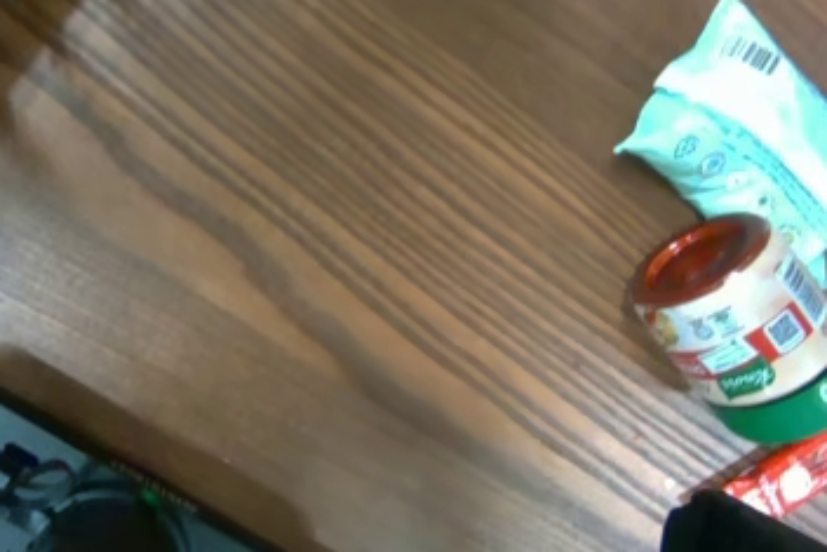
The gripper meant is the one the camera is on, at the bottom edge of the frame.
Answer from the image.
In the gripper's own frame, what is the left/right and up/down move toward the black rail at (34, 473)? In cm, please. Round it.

left: 12, down: 15

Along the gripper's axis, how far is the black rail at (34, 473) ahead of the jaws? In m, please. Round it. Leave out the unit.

0.18

